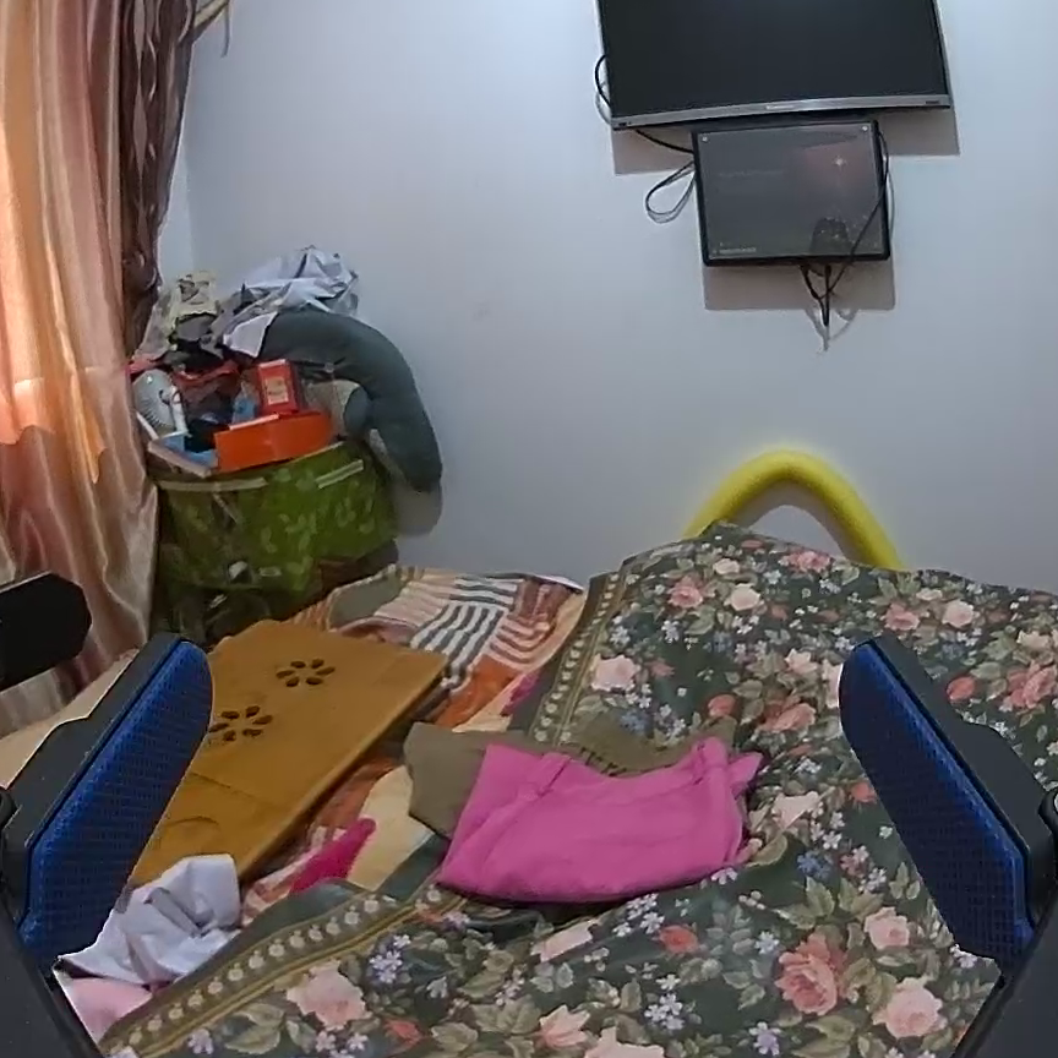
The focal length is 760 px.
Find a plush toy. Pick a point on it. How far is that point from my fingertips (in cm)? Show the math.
Where the fingertips would meet: at (527, 644), depth ≈ 12.9 cm
Plush toy: at (330, 345), depth ≈ 175.8 cm
Ahead = object depth - fingertip depth = 175.8 - 12.9 = 162.9 cm
Right of the fingertips ≈ -45.7 cm
Down from the fingertips ≈ -24.9 cm
Straight-line distance = √(ahead² + right² + down²) = √(162.9² + (-45.7)² + (-24.9)²) = 171.0 cm
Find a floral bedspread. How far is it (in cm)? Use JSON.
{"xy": [716, 1047], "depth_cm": 30.0}
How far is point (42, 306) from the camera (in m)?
1.531
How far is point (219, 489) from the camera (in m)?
1.619
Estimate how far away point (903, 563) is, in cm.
152.5
